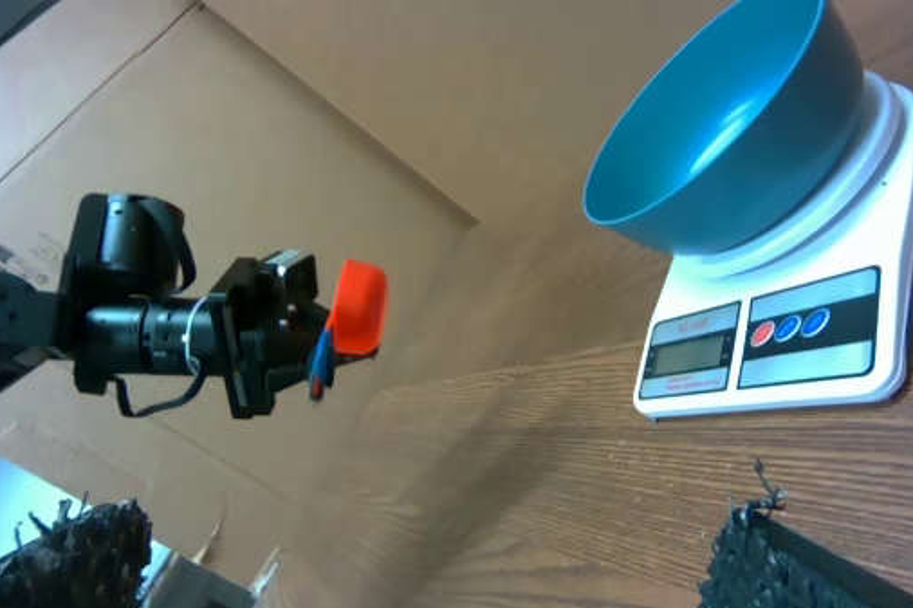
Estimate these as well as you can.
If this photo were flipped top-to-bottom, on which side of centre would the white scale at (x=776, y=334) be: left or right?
right
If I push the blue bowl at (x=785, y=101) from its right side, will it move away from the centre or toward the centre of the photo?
toward the centre
